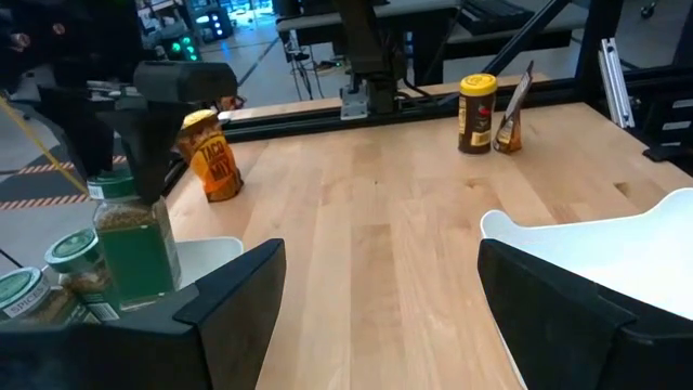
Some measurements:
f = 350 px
Measured from the camera, the jar at pixel (135, 232) is 0.252m away.
The spot at (492, 329) is at a depth of 0.302m.
The spot at (314, 288) lies at roughly 0.366m from the camera.
The camera is separated from the spot at (301, 224) by 0.455m.
In this image, the spot at (50, 169) is behind the spot at (514, 320) by roughly 2.827m.
